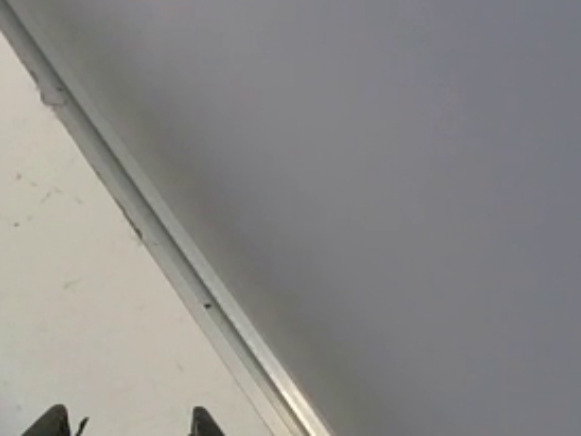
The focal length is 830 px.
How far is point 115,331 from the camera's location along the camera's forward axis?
15.54 inches

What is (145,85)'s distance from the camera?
501 mm

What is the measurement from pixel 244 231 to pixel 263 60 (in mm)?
94

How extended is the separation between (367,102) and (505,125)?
6.7cm

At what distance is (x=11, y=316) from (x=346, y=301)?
16.3 centimetres

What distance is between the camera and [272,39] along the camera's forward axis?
0.410 meters

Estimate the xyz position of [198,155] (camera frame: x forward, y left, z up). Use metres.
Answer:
(0.480, 0.053, 0.035)

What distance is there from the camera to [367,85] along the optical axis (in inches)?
14.71

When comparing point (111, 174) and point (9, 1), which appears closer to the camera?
point (111, 174)

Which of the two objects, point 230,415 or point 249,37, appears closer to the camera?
point 230,415

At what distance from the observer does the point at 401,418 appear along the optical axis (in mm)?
408

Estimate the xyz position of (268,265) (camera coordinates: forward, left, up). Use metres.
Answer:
(0.451, 0.013, -0.026)

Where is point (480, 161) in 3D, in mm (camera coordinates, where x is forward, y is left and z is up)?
(342, -72, 21)

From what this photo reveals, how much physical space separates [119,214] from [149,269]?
1.48 inches

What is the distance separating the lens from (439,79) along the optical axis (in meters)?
0.346

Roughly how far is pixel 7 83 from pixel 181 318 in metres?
0.180

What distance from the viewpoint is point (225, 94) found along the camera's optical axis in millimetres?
447

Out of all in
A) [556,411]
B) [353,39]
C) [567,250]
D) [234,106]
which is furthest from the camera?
[234,106]

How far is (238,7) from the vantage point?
16.62 inches

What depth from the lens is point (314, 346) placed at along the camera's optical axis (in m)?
0.436

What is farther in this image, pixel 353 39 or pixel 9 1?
pixel 9 1

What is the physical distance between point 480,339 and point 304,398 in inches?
4.17

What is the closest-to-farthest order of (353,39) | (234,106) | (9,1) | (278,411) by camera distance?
(353,39) → (278,411) → (234,106) → (9,1)
